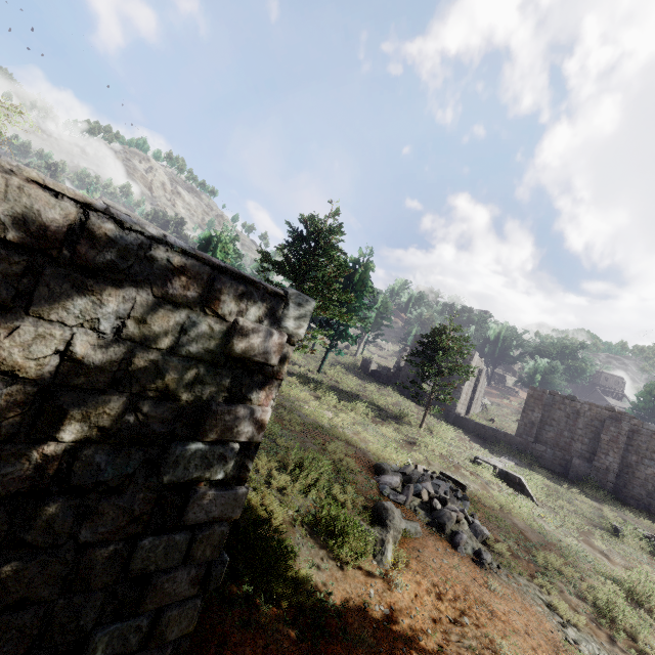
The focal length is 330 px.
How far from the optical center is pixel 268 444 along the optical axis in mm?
10852

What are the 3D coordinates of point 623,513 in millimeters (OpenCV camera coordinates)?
(17910, 11229, 19797)

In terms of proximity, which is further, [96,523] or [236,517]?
[236,517]

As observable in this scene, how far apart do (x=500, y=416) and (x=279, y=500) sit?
3884cm

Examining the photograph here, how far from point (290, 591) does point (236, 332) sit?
16.2 ft

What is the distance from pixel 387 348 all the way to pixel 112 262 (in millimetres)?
70356

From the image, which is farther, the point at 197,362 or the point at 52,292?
the point at 197,362

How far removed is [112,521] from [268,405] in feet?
5.44

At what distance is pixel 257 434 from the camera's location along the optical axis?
3580 mm

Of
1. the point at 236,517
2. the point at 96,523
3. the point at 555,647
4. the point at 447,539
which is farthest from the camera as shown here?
the point at 447,539

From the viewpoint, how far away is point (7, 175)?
1.97 metres

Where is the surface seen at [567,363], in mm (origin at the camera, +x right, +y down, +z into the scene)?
(44312, 6708, 60469)

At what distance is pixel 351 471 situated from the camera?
10.9m

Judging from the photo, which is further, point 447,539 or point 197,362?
point 447,539

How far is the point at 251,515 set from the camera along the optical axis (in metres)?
6.86

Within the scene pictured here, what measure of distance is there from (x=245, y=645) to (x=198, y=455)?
11.5 ft

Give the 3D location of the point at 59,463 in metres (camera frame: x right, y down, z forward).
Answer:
(-1.98, 1.00, 2.43)

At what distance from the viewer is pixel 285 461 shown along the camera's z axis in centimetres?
1000

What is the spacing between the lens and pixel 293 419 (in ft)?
44.6

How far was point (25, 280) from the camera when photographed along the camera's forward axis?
6.93 ft

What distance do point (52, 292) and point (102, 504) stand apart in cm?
175

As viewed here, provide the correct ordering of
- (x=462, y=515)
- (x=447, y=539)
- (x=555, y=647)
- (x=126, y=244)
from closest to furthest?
(x=126, y=244)
(x=555, y=647)
(x=447, y=539)
(x=462, y=515)

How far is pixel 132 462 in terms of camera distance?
9.12 feet
